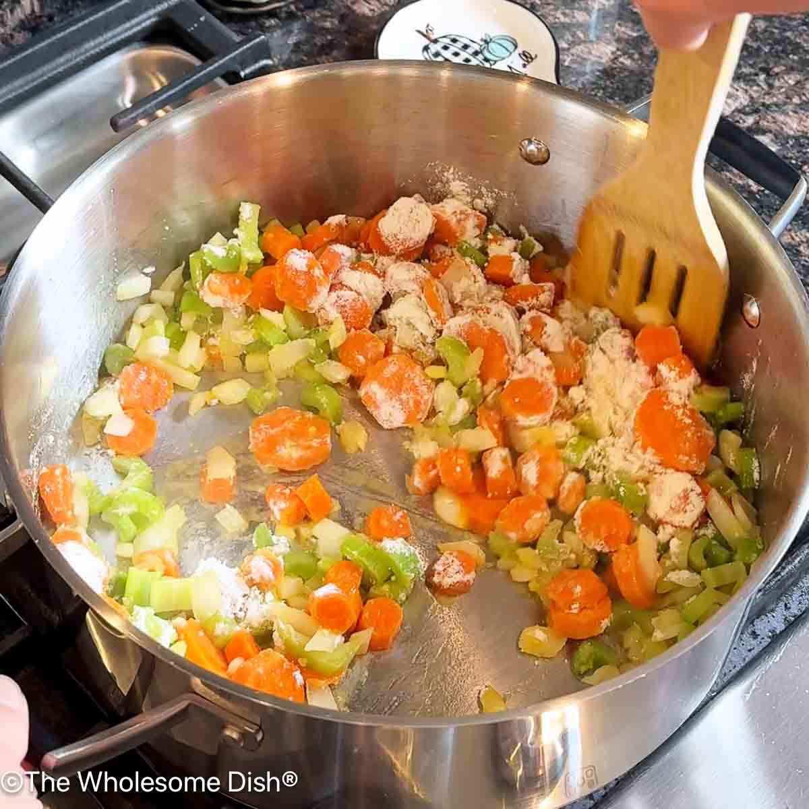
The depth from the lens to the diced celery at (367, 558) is 58 centimetres.
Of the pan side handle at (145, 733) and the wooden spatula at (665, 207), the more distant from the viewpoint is the wooden spatula.
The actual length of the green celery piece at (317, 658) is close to 3 centimetres.
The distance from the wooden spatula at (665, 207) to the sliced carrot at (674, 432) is 8 centimetres.
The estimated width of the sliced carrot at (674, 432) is 2 centimetres.
